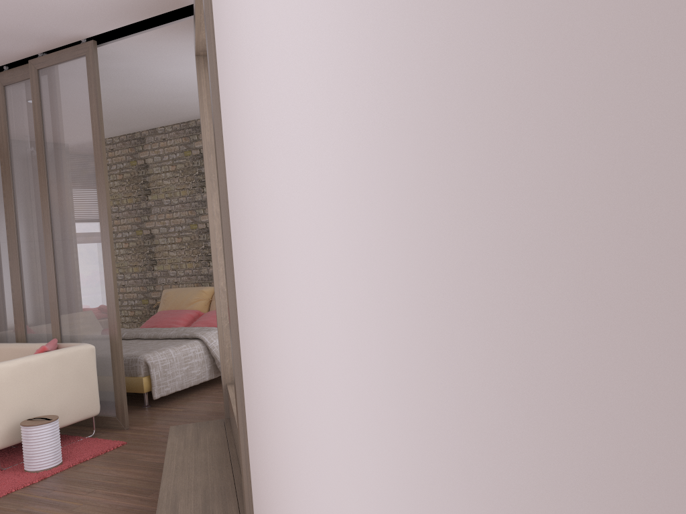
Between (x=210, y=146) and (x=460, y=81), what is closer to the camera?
(x=460, y=81)

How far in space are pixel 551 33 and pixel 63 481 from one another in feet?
14.2

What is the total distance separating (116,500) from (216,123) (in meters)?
2.41

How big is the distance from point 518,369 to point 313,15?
1.51 ft

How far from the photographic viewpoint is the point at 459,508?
34 centimetres

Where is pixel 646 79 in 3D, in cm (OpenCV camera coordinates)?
(9, -5, 18)

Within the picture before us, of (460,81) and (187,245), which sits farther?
(187,245)

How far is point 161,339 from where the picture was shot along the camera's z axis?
6.55 m

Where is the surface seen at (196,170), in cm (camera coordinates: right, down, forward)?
(-198, -117, 803)

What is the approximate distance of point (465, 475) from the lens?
0.33 m

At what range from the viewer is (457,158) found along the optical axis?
0.31 metres

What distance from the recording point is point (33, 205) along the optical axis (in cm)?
536

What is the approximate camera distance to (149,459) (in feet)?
13.5

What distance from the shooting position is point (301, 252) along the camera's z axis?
0.78 m

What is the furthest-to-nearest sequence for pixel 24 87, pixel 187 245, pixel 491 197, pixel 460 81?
1. pixel 187 245
2. pixel 24 87
3. pixel 460 81
4. pixel 491 197

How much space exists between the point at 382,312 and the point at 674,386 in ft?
0.94

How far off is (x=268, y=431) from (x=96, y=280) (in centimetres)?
404

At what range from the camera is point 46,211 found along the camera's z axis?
205 inches

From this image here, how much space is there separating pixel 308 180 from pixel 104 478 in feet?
12.4

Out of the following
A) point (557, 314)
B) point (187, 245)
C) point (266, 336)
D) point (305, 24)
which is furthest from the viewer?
point (187, 245)

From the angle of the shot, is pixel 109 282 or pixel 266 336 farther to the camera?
pixel 109 282

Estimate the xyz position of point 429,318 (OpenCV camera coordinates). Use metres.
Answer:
(0.05, 0.04, 0.36)

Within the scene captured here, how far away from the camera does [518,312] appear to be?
26 cm
